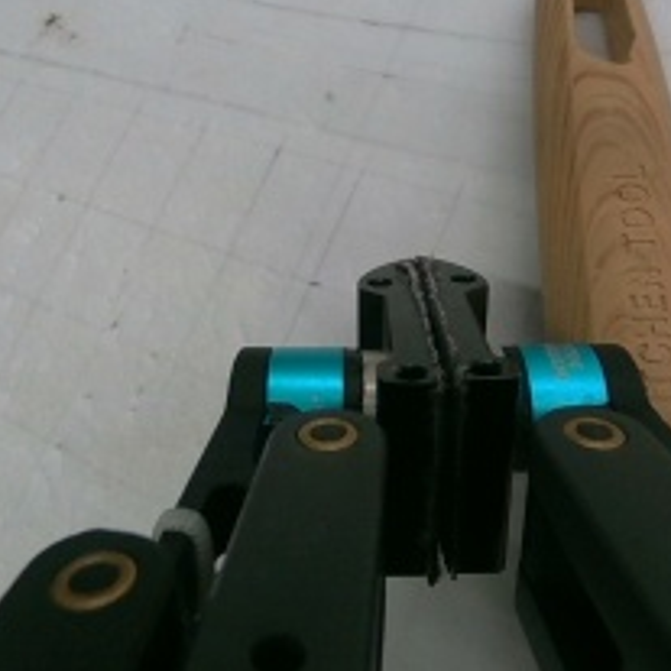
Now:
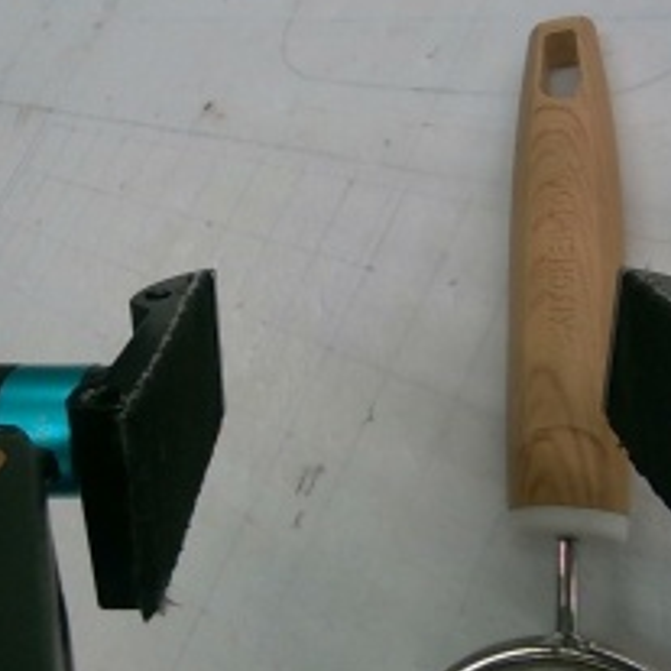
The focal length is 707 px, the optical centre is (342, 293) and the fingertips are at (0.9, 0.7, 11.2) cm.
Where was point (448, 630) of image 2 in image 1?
out of view
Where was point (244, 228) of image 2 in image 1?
[117, 208]
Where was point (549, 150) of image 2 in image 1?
[607, 140]
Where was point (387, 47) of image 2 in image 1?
out of view
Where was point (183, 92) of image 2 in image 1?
out of view
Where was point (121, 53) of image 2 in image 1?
out of view
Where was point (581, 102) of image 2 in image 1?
[641, 69]
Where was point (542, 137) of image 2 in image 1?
[594, 119]
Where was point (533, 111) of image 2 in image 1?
[570, 77]
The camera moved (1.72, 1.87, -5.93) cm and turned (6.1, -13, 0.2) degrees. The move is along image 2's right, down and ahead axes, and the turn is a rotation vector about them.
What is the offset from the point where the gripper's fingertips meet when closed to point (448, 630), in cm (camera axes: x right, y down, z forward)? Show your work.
In image 1: out of view, so can't triangulate
Estimated depth ≈ 14.1 cm
Right of the camera = (x − centre x) × depth / focal length = (448 − 342) × 14.1 / 707 = 2.1 cm
Down from the camera = (y − centre y) × depth / focal length = (630 − 293) × 14.1 / 707 = 6.7 cm
Offset = (right, down, depth) − fingertips = (2.1, 6.7, 14.1) − (0.9, 0.7, 11.2) = (1.2, 6.0, 2.9) cm
Between the fingers? no
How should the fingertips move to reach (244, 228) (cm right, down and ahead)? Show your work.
In image 1: (117, 208)
Lens distortion: small
Corrected for the turn = (117, 208) rotated by (-6.1, 13, -0.2) degrees = (285, 287)
Shift in y = 287 − 228 = 59 px
Pixels from centre = 287 − 293 = -6 px
Depth = (focal length × move down − pixels from centre × move ahead) / shift = (707 × 1.87 − (-6) × (-5.93)) / 59 = (1322.09 − 35.58) / 59 = 1286.51 / 59 = 21.8 cm
Right of the camera = (x − centre x) × depth / focal length = (244 − 342) × 21.8 / 707 = -3.0 cm
Down from the camera = (y − centre y) × depth / focal length = (228 − 293) × 21.8 / 707 = -2.0 cm
Offset = (right, down, depth) − fingertips = (-3.0, -2.0, 21.8) − (0.9, 0.7, 11.2) = (-3.9, -2.7, 10.6) cm
Between the fingers? no
